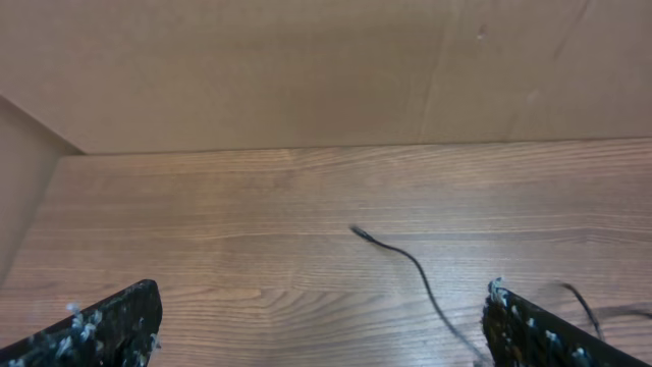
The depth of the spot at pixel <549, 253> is 18.9 in.
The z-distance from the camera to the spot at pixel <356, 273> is 19.9 in.
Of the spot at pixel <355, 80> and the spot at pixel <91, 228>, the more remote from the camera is the spot at pixel <91, 228>.
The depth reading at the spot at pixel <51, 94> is 20.7 in.
